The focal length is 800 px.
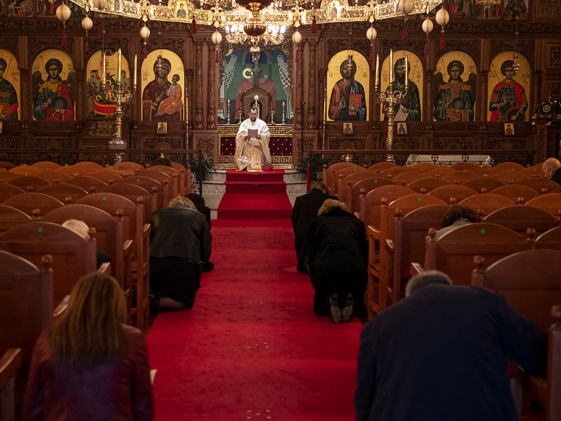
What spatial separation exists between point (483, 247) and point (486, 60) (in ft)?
55.5

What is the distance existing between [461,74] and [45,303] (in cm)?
1869

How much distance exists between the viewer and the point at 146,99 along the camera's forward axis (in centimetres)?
2104

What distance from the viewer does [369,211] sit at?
8405 mm

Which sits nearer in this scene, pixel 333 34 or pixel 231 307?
pixel 231 307

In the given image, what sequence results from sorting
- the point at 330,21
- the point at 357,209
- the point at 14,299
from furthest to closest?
the point at 330,21, the point at 357,209, the point at 14,299

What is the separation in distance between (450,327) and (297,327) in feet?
14.3

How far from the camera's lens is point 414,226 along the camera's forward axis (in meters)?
6.43

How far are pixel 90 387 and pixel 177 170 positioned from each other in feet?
33.4

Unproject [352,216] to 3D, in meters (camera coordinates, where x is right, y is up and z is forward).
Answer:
(0.70, -0.05, 7.87)

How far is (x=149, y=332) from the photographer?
6.98 metres

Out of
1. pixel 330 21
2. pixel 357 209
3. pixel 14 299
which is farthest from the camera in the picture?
pixel 330 21

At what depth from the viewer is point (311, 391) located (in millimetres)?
5480

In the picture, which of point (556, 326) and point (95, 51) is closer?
point (556, 326)

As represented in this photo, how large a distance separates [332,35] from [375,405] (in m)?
18.7

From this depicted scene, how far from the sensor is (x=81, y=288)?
306 centimetres

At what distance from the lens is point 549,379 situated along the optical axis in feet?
10.5

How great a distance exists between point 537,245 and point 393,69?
1660cm

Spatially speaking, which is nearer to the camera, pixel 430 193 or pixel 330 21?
pixel 430 193

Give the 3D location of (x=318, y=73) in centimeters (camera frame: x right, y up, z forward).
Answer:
(101, 362, 2109)

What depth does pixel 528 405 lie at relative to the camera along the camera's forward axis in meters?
4.74

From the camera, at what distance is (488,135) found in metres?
21.1

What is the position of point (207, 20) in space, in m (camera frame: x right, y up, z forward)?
(-1.50, 3.89, 16.28)
